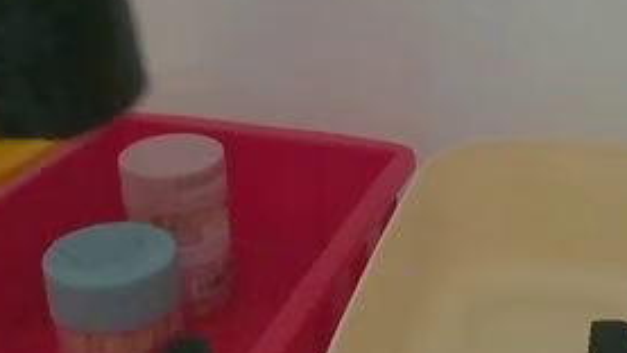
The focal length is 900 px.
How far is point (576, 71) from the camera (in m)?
0.488
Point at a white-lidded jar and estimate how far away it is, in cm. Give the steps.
Position in the image: (173, 173)
Opposite edges: (168, 134), (188, 312)
Span in pixels = sqrt((188 - 168)**2 + (312 - 134)**2) = 179 px
Physical span ~ 8.6 cm
Depth = focal length * physical span / span in pixels = 900 * 8.6 / 179 = 43.2 cm
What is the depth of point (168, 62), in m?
0.566
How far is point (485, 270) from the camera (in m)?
0.468
